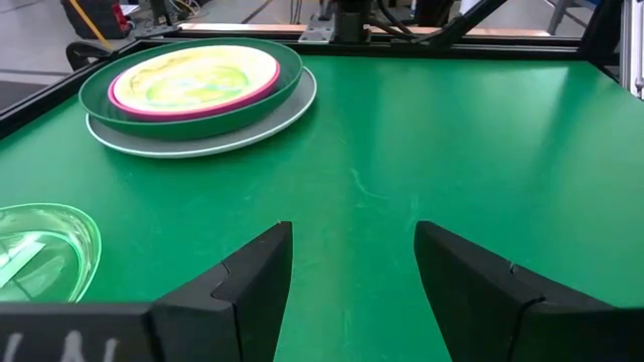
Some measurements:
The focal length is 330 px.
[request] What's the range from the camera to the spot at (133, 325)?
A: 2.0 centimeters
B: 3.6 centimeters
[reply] B
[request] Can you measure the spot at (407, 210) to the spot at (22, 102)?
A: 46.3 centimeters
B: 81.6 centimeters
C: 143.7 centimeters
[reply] A
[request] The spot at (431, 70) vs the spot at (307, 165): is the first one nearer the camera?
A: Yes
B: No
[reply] B
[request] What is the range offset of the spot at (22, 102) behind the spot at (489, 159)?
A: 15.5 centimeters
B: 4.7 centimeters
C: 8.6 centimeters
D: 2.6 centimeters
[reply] C
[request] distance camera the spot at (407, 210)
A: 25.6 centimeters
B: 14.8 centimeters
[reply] A
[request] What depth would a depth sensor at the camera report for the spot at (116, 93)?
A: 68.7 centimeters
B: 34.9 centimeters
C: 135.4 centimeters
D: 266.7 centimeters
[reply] B
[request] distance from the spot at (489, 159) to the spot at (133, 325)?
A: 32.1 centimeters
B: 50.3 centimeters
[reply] A
